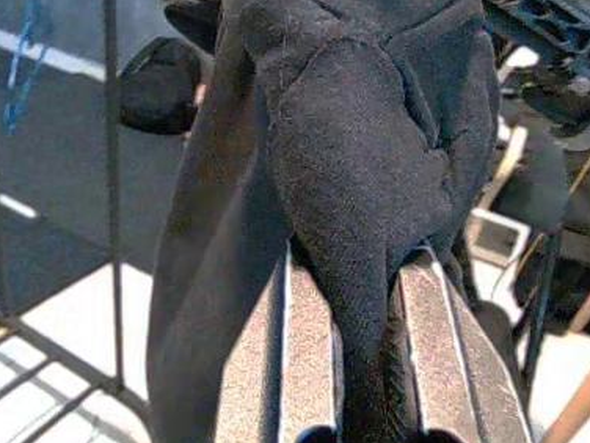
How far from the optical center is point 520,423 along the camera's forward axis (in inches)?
2.76

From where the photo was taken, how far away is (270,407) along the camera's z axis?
6.8 cm

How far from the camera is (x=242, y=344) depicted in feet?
0.242

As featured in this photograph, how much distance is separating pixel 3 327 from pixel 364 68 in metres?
1.082

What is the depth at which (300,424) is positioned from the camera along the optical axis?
0.066 m

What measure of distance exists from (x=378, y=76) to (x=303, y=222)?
0.040m

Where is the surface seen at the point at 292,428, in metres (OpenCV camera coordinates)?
(0.000, 0.021, 0.066)

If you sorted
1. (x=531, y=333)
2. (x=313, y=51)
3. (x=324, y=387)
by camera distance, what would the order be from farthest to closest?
(x=531, y=333) > (x=313, y=51) > (x=324, y=387)

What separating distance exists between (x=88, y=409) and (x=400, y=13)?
101.0cm

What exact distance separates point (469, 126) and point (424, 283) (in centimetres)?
6.5

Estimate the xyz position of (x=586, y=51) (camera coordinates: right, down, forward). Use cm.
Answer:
(12.0, -7.0, 25.5)

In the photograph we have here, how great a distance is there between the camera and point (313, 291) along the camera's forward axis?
79mm

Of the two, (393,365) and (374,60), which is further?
(374,60)

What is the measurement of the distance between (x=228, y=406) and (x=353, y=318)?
19mm

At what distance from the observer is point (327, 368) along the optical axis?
0.233ft

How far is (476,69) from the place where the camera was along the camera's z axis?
0.141m

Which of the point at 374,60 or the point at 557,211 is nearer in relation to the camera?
the point at 374,60

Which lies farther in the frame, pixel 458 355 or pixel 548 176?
pixel 548 176

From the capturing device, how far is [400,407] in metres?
0.072

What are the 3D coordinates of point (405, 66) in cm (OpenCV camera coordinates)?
(2.2, -3.0, 12.2)

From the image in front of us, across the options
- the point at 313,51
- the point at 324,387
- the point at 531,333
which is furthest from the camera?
the point at 531,333

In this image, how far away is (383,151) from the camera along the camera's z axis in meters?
0.097
